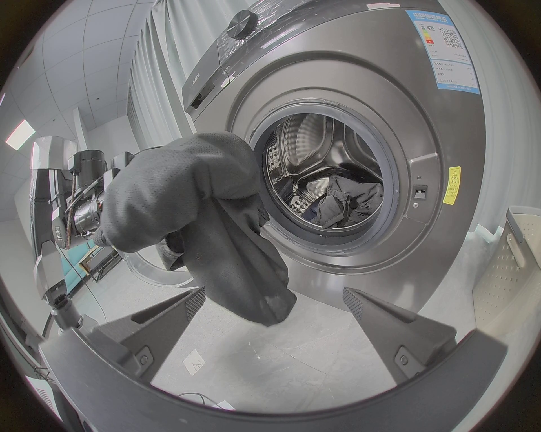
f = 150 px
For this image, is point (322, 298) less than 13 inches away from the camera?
Nope
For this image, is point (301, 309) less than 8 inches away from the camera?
Nope
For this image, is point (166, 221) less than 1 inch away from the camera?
Nope
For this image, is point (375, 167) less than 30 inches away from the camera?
Yep
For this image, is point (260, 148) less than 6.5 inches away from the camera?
Nope
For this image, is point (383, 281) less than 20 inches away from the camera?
Yep
